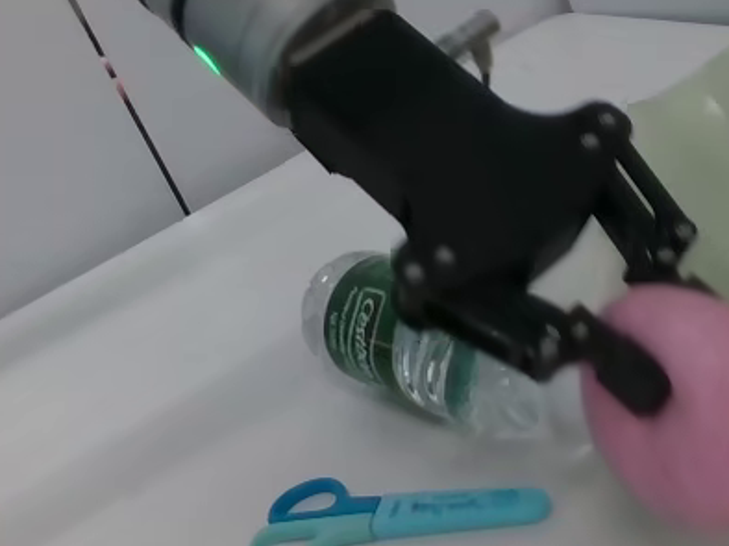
the surface at <117, 521> observed depth (metres)	0.524
the peach at <722, 408> observed depth (metres)	0.301
the surface at <728, 472> observed depth (metres)	0.303
